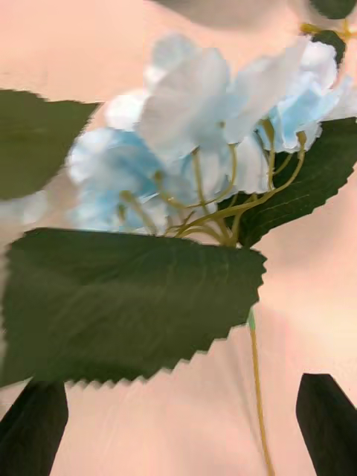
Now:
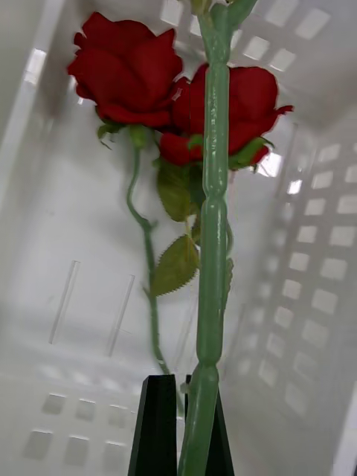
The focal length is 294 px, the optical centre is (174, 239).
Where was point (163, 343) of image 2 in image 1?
out of view
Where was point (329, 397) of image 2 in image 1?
out of view
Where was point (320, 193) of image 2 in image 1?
out of view
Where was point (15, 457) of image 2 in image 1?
out of view
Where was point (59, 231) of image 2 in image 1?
out of view
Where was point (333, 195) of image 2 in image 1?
out of view
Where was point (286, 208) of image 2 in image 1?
out of view
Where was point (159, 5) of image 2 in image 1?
out of view
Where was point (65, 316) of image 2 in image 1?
out of view
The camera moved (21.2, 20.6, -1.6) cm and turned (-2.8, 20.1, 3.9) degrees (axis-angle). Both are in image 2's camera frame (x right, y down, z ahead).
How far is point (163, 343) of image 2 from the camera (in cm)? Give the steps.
Same point in image 1: out of view, so can't triangulate
Estimated depth ≈ 25.5 cm
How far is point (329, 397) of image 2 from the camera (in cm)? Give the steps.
Same point in image 1: out of view, so can't triangulate
Estimated depth ≈ 18.4 cm
